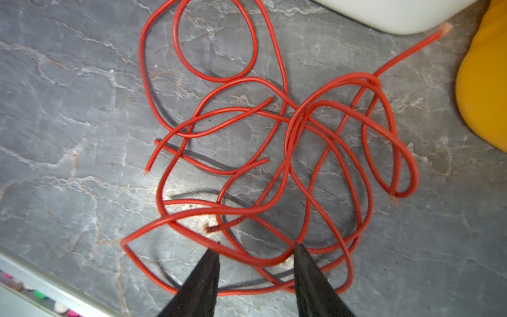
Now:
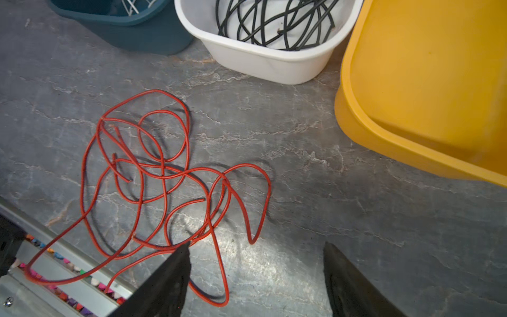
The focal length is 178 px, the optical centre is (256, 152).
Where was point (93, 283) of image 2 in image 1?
[57, 309]
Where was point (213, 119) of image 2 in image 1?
[260, 74]
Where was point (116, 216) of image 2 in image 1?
[93, 214]
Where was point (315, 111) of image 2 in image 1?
[420, 83]
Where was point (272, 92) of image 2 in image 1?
[359, 43]
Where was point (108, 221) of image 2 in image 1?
[79, 221]
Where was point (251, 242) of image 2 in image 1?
hidden
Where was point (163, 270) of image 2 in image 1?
on the gripper
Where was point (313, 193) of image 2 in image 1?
[405, 202]
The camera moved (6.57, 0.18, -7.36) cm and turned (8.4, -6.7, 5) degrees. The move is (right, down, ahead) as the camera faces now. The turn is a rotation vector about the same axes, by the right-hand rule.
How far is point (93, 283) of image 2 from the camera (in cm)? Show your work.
Match in image 1: (57, 309)
Lens distortion: small, but non-square pixels can throw off triangulation
Depth by eye ≈ 20.8 cm
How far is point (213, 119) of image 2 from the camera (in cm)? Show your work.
Match in image 1: (260, 74)
Lens distortion: small, but non-square pixels can throw off triangulation
Depth by eye ≈ 21.1 cm
